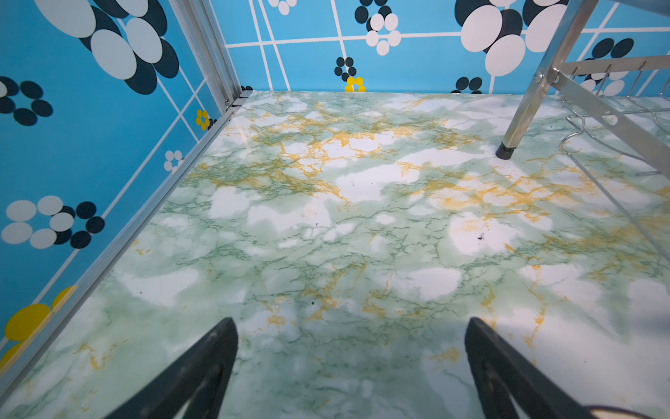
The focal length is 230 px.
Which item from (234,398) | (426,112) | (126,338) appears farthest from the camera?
(426,112)

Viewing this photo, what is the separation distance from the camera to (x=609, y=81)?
14.70 inches

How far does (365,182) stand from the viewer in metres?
0.26

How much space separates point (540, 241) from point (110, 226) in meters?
0.44

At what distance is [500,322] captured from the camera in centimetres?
16.6

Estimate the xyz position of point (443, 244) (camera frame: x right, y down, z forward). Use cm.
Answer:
(8.6, 3.9, 20.7)

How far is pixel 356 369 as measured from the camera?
15.3 centimetres

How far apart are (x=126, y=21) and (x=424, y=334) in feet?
1.42

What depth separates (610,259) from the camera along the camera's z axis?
0.19 m

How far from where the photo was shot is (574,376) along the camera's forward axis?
0.14m

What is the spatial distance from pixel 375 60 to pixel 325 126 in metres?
0.15

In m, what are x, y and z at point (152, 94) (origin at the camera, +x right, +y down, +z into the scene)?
(-0.253, -0.125, 0.306)

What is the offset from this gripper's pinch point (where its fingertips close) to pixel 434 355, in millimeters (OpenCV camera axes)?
(59, 48, 61)

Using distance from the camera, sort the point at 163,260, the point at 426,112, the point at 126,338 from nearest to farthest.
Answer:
the point at 126,338
the point at 163,260
the point at 426,112

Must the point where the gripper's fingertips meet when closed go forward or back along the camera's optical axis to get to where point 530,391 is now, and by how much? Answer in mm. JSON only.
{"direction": "back", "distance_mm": 33}

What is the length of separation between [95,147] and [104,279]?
0.453 ft

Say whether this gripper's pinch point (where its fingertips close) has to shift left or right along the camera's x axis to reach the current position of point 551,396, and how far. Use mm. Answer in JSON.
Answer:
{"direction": "right", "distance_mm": 52}

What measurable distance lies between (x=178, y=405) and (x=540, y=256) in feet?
0.80

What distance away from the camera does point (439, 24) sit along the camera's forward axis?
1.150ft

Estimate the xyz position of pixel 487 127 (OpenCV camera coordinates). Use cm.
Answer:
(18.9, -8.6, 31.4)

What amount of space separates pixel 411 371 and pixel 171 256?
0.22 m

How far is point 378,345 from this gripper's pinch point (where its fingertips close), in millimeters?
83

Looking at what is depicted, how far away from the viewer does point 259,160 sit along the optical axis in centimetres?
30.0

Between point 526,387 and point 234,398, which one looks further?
point 234,398

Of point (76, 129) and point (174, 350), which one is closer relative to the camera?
point (174, 350)

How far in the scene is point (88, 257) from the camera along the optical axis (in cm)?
24.9

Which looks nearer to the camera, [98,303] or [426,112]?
[98,303]
